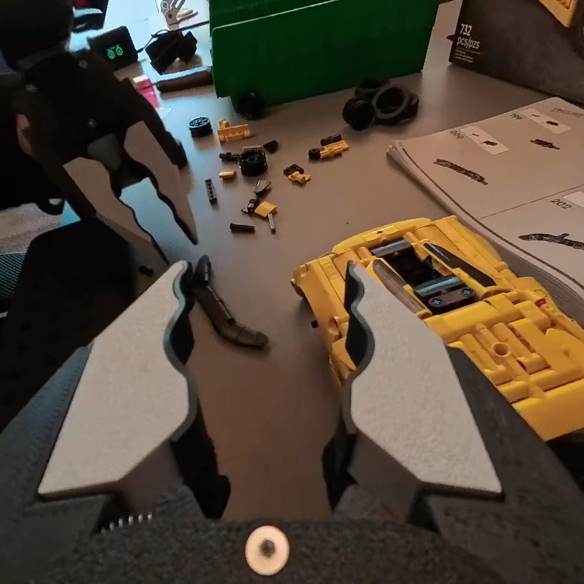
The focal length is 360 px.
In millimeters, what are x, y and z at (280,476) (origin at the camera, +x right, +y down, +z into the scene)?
(-8, 102, 195)

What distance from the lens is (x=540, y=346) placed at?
15.5 cm

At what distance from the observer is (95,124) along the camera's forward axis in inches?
10.38

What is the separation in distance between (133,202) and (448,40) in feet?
1.723

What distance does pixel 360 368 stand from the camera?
0.091 meters

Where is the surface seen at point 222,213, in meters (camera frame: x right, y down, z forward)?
(-0.072, -0.078, 0.361)

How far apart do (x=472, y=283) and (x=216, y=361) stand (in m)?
0.166

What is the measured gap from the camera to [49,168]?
0.254 meters

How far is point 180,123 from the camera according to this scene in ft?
1.679

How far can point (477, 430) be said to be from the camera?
7.2cm

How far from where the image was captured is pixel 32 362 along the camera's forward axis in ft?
0.787

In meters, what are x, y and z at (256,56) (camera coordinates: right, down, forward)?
(-0.047, -0.289, 0.450)

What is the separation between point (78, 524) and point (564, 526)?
7.5cm

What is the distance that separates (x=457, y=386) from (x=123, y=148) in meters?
0.288

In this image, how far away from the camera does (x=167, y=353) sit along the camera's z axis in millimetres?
86

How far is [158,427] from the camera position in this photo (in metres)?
0.069
